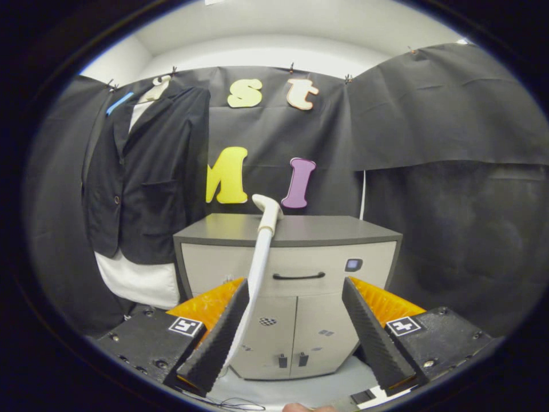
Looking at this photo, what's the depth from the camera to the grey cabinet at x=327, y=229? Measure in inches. Its depth is about 18.4 inches.
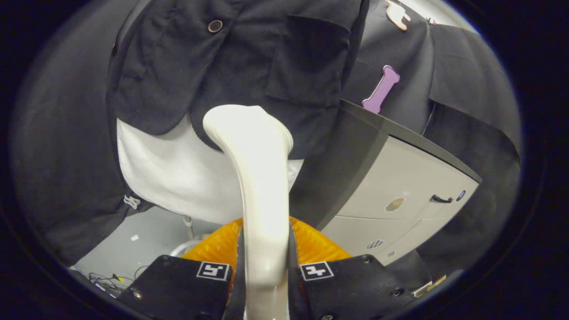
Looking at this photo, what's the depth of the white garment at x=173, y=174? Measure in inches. Its depth is about 8.8 inches.
